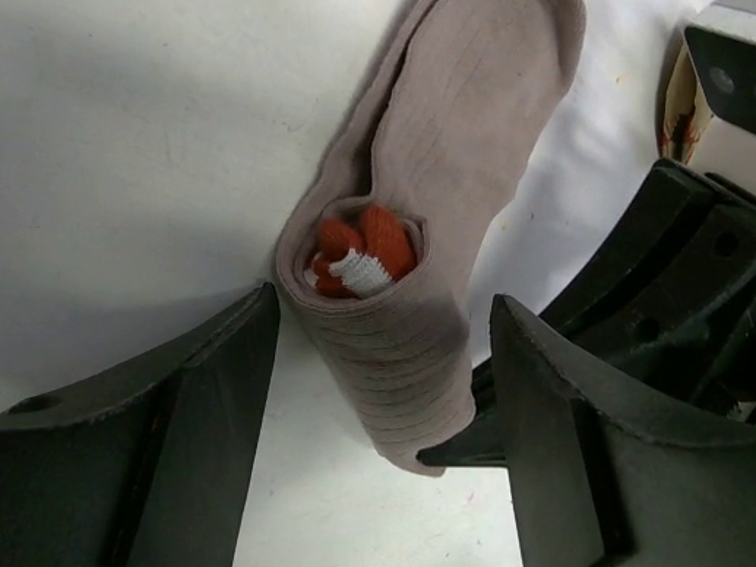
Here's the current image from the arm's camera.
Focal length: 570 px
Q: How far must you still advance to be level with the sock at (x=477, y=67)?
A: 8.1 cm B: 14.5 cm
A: A
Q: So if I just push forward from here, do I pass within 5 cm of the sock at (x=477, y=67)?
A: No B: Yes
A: B
